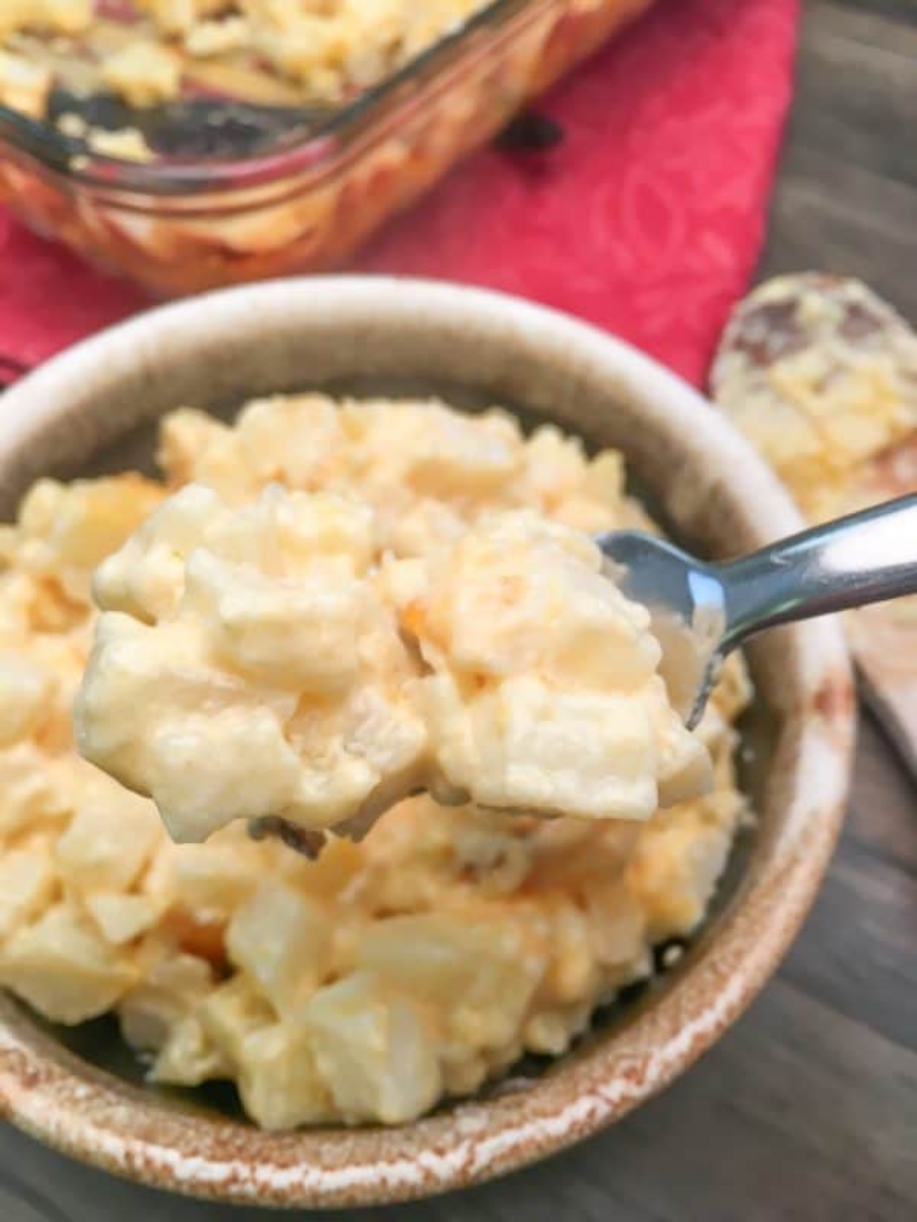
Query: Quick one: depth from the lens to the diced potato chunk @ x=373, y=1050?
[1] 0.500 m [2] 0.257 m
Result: 2
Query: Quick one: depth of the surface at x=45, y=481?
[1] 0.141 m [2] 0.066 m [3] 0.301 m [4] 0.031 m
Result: 3
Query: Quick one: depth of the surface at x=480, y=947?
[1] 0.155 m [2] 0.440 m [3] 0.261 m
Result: 3
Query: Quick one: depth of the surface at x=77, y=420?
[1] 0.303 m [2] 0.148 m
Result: 1
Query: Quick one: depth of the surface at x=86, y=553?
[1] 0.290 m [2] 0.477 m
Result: 1
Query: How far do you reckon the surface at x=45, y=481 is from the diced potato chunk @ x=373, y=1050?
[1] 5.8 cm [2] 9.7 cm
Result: 2
